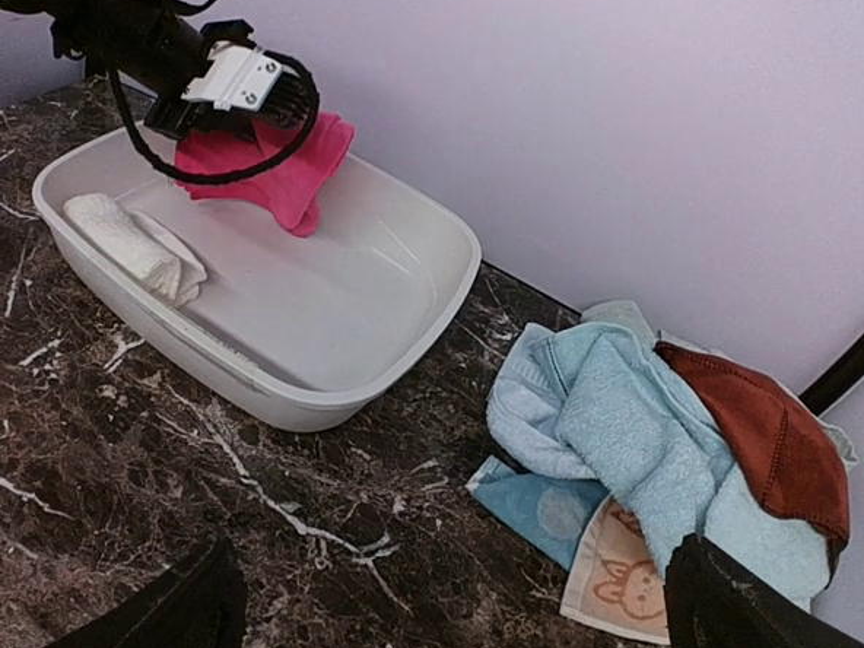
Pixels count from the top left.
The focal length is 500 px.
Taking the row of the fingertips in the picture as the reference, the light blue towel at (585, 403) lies above it.
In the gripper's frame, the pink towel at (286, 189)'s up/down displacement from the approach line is 1.3 cm up.
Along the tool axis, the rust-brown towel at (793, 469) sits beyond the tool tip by 16.8 cm.
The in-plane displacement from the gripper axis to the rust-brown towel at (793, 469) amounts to 25.8 cm right and 15.0 cm down.
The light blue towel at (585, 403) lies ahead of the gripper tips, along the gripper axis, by 23.8 cm.
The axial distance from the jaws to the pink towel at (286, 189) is 34.7 cm.
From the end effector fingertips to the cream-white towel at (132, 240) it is 34.6 cm.
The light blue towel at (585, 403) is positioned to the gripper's right.
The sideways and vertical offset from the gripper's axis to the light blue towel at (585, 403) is 9.8 cm right and 12.7 cm down.
